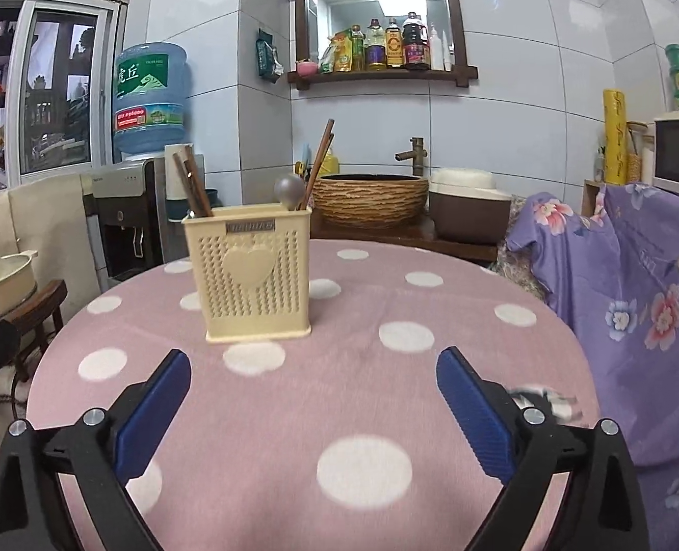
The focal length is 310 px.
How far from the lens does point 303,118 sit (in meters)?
1.224

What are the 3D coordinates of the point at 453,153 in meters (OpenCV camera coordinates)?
(0.456, -0.472, 1.112)

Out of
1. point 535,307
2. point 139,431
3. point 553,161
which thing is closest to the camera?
point 139,431

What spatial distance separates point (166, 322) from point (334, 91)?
1145mm

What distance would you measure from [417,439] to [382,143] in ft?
3.807

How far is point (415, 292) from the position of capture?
19.82 inches

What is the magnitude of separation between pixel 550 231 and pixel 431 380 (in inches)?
24.47

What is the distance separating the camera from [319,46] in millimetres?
1091

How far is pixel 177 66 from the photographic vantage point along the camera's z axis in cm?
76.1

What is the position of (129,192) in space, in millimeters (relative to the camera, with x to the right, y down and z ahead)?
(-625, -246, 761)

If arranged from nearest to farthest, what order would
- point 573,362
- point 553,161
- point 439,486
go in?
point 439,486 → point 573,362 → point 553,161

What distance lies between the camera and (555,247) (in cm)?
66.1

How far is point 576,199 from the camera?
1008 mm

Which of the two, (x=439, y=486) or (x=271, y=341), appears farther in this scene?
(x=271, y=341)

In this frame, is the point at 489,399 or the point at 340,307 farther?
the point at 340,307

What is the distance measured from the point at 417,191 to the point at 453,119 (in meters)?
0.457

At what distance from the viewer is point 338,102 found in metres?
1.159

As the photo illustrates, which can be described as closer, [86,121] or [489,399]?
[489,399]

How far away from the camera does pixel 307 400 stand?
0.909 feet

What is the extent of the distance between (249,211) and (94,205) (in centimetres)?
91.0

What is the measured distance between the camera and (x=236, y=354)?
34.0 cm

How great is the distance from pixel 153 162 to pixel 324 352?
2.555 feet

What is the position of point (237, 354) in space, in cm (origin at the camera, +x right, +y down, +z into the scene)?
(-11.6, 9.2, 34.0)
